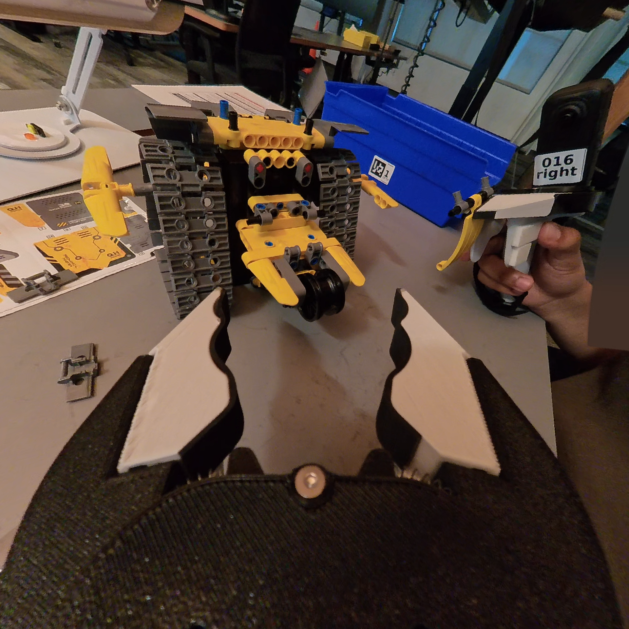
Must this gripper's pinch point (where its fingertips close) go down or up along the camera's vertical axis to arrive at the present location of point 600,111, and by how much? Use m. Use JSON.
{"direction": "up", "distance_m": 0.157}

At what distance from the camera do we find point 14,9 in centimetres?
18.1

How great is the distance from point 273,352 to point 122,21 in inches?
12.75

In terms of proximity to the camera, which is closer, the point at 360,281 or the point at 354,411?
the point at 360,281

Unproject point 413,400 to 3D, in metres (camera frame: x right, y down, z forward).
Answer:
(0.027, 0.024, 0.073)

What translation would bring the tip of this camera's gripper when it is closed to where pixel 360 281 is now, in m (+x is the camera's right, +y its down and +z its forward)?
(0.030, -0.006, 0.016)

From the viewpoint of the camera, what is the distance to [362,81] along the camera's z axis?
4.116 meters

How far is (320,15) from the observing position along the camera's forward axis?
4.736m

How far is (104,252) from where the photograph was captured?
22.5cm

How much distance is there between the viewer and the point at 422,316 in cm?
10.9

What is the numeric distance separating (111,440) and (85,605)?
0.032m

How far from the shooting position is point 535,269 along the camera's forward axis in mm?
286

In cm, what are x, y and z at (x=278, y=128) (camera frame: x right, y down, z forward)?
(-2.2, -11.4, 16.1)

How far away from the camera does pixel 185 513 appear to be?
4.7cm

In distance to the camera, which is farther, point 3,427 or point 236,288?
point 236,288

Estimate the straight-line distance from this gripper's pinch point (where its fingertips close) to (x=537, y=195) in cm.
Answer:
20.0

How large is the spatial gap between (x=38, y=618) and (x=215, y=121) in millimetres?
187

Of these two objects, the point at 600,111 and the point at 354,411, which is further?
the point at 600,111

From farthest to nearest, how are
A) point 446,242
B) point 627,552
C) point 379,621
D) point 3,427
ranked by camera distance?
point 446,242 > point 627,552 > point 3,427 > point 379,621

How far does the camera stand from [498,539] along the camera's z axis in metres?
0.045

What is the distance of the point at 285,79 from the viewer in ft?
6.417

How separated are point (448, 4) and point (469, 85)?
5.830 meters

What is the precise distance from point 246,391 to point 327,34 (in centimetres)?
435.3

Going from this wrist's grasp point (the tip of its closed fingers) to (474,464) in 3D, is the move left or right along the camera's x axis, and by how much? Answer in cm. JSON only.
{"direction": "right", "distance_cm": 3.6}

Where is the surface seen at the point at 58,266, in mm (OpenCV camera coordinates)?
(-199, -37, 205)

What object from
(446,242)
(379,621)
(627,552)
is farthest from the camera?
(446,242)

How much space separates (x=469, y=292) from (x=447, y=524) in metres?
0.328
